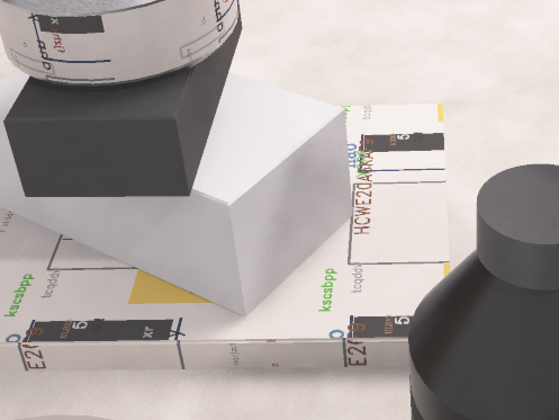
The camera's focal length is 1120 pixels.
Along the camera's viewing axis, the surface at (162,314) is 42 centimetres out.
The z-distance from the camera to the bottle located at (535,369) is 25 centimetres.
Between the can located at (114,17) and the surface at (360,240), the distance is 14 centimetres.
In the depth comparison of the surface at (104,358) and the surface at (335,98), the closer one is the surface at (104,358).
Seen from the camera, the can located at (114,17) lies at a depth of 36 centimetres.
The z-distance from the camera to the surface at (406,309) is 41 centimetres.
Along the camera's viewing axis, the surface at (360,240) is 44 centimetres out.
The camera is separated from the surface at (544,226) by 24 centimetres.
